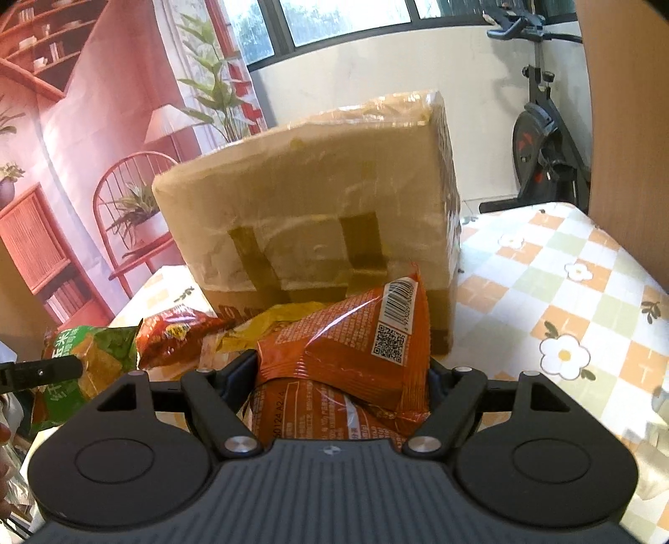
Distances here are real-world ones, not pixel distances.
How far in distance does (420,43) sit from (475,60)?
29.0cm

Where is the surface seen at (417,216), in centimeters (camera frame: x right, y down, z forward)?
(5.9, -4.3, 20.8)

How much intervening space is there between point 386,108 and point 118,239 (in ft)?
3.344

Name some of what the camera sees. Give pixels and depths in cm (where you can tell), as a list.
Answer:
- cardboard box (314, 201): 22.7 cm
- orange snack bag (356, 347): 11.5 cm
- red bag (176, 335): 33.3 cm
- yellow bag (268, 327)

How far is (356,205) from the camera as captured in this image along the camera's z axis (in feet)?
0.716

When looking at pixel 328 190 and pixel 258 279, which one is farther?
pixel 258 279

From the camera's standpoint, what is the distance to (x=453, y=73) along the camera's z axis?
1244 mm

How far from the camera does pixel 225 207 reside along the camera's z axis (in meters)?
0.261

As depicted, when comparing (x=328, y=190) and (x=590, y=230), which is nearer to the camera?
(x=328, y=190)

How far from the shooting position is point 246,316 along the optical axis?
36.5 cm

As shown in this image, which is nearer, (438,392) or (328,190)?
(438,392)

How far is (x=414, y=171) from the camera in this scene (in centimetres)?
18.9

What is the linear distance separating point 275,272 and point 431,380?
207 mm

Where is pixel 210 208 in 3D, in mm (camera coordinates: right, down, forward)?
(-111, -65, 268)

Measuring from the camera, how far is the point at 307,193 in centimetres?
22.5

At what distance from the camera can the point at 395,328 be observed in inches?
4.76

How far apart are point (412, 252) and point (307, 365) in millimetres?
144

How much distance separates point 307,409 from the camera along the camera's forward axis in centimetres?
10.1
